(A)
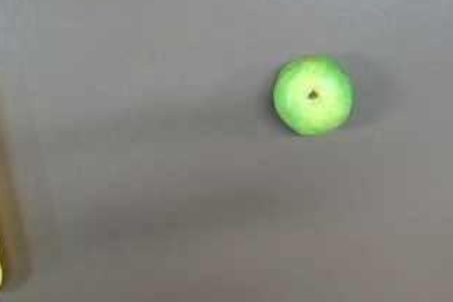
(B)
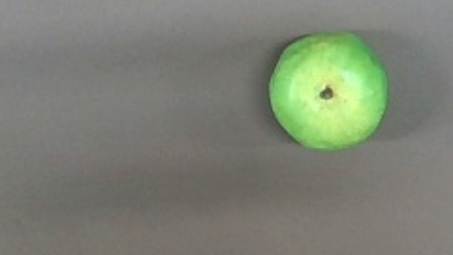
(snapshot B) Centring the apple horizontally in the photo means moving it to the left.
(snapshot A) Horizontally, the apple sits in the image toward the right.
